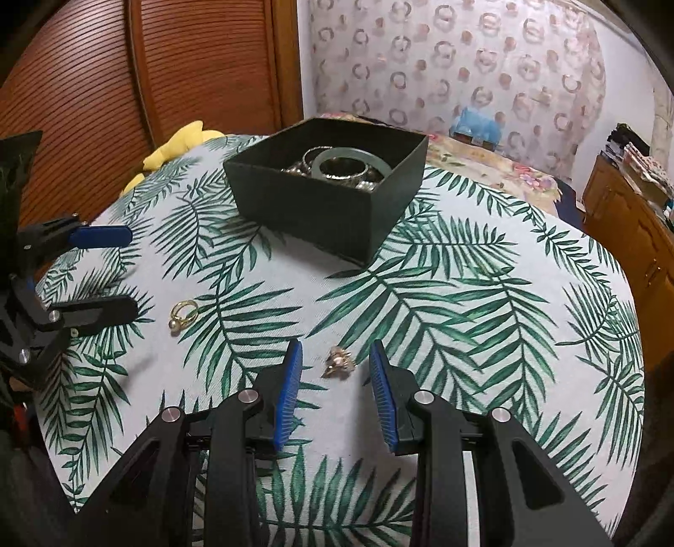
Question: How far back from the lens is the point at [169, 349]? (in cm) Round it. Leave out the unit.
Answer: 14

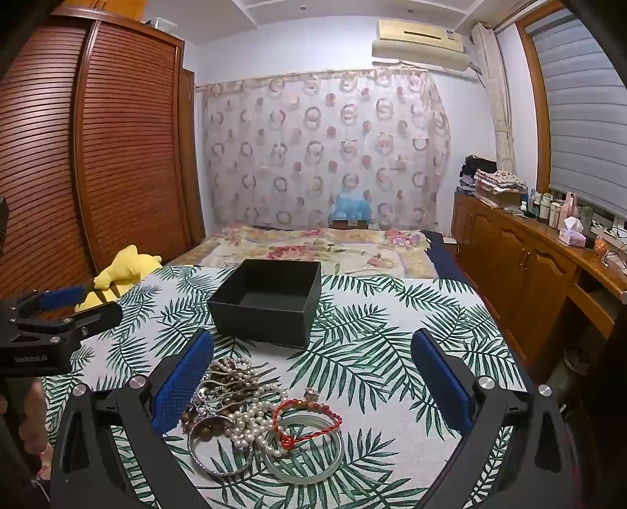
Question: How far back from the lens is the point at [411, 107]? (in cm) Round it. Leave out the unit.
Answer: 165

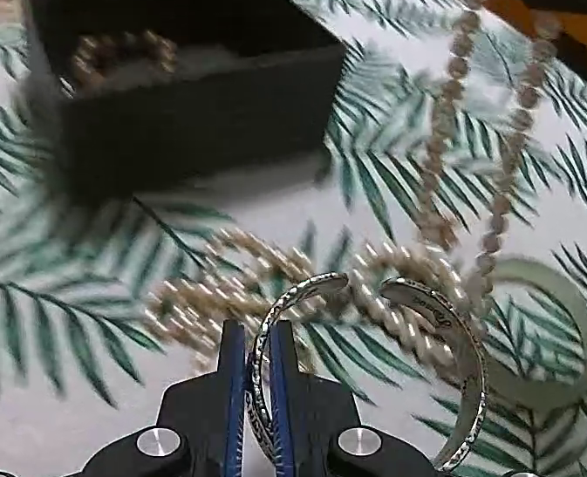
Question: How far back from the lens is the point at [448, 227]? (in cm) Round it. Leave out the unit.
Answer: 23

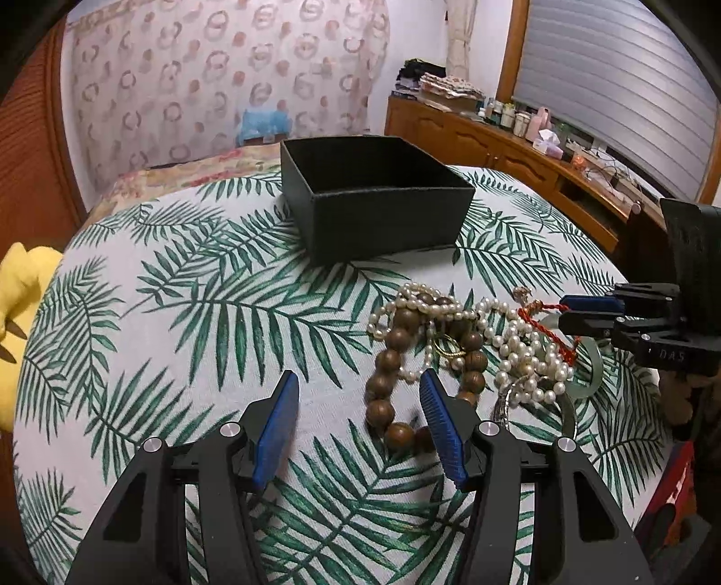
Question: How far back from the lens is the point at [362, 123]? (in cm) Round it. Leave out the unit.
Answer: 183

